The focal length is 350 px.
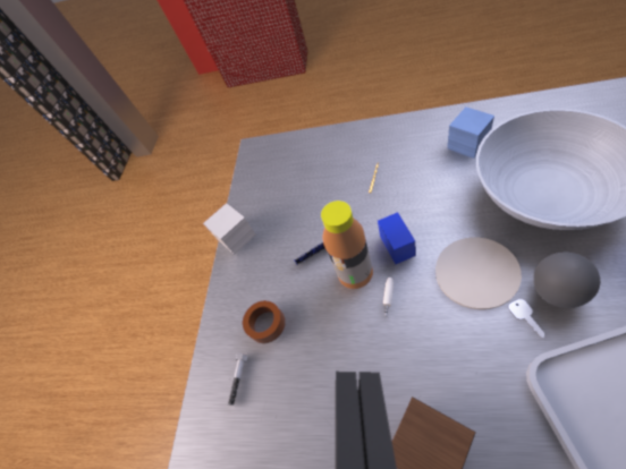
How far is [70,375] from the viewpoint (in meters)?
1.554

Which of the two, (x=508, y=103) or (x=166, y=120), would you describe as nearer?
(x=508, y=103)

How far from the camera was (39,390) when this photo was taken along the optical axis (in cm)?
155.4

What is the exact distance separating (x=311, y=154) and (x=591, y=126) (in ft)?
1.245

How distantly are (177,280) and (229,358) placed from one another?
4.561 feet

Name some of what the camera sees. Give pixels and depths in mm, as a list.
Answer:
- ball (566, 280): 320 mm
- key (525, 314): 359 mm
- bolt (236, 377): 394 mm
- bottle (346, 245): 352 mm
- plug (388, 295): 403 mm
- block (397, 238): 410 mm

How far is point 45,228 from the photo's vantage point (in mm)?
2163

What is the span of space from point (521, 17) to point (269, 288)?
2.591m

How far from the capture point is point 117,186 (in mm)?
2219

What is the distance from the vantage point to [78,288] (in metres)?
1.828

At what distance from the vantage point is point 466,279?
395mm

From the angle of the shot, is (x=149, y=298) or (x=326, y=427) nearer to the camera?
(x=326, y=427)

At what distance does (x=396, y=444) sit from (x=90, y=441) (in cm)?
156.0

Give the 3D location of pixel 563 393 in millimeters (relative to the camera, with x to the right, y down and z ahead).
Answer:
(234, 149, 312)

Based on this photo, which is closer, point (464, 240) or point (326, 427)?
point (326, 427)

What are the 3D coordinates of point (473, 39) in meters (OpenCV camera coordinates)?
(0.990, -1.199, 2.163)

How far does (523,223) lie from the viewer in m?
0.419

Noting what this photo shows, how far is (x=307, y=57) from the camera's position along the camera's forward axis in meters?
2.504
